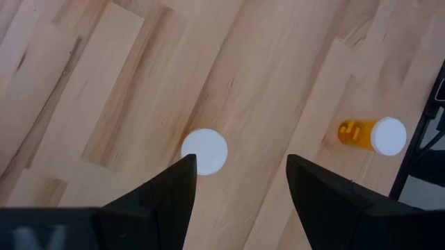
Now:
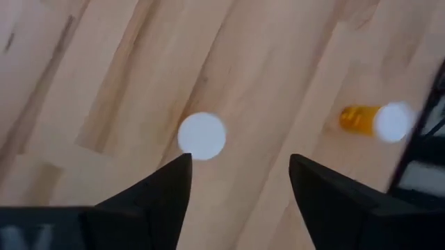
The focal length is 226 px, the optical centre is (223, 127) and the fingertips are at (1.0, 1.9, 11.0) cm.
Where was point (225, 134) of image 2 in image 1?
[226, 149]
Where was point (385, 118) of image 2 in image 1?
[383, 130]
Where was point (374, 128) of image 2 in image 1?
[373, 141]
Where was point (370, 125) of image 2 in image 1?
[369, 137]
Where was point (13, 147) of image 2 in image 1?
[20, 163]
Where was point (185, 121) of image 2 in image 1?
[187, 137]
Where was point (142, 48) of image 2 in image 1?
[145, 68]
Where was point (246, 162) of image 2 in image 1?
[247, 176]
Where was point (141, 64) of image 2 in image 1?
[144, 84]
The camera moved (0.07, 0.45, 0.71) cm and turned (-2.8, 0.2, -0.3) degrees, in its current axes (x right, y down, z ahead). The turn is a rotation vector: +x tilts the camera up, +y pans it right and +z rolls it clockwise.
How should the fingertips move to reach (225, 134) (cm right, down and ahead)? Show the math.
Match in image 1: (226, 149)
Lens distortion: small
With the camera's turn undone = (226, 149) rotated by (2.8, -0.2, 0.3) degrees = (225, 138)
Parallax in y = 138 - 134 = 4 px, too small to triangulate
Depth: about 21.3 cm
Right of the camera = (x - centre x) * depth / focal length = (225 - 223) * 21.3 / 226 = 0.2 cm
Down from the camera = (y - centre y) * depth / focal length = (134 - 127) * 21.3 / 226 = 0.7 cm
Offset = (right, down, depth) - fingertips = (0.2, 0.7, 21.3) - (1.0, 1.9, 11.0) = (-0.8, -1.2, 10.3) cm
Between the fingers? no
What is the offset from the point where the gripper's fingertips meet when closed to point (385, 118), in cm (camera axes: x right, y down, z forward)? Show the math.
Match in image 1: (383, 130)
Lens distortion: small
With the camera's turn undone = (383, 130) rotated by (2.8, -0.2, 0.3) degrees = (382, 120)
Parallax in x = 382 - 385 = -3 px, too small to triangulate
Depth: about 25.6 cm
Right of the camera: about 18.6 cm
Down from the camera: about -1.0 cm
Offset = (right, down, depth) - fingertips = (18.6, -1.0, 25.6) - (1.0, 1.9, 11.0) = (17.6, -2.9, 14.6) cm
Between the fingers? no
